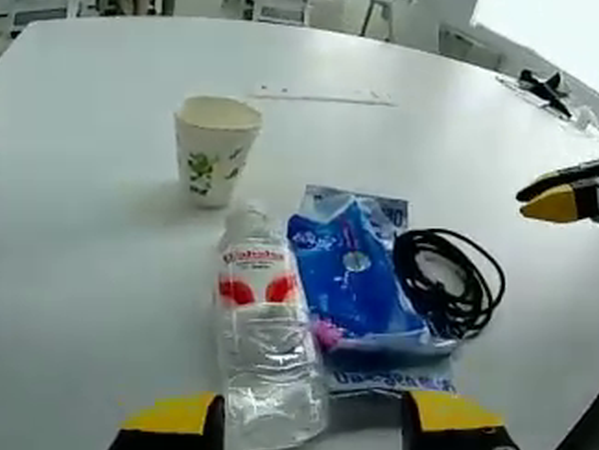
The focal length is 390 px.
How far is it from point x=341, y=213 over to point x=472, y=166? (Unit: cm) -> That's roughly 35.6 cm.
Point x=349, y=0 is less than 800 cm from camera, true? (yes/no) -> Yes.
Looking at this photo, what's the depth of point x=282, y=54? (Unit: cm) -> It's about 79.6 cm away.
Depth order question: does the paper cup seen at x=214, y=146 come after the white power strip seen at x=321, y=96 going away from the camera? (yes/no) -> No.
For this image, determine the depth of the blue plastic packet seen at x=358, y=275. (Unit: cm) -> About 27.8 cm from the camera.
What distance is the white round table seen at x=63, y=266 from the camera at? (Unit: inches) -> 9.8 in, roughly.
